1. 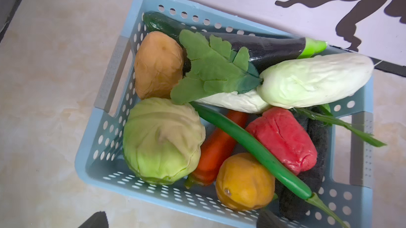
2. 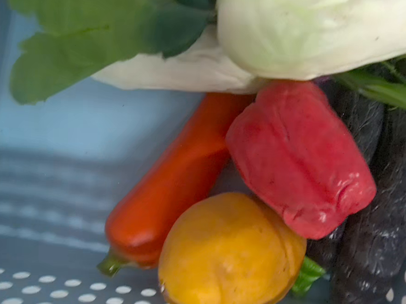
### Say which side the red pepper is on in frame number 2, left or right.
Right

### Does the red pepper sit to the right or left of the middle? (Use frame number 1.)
Right

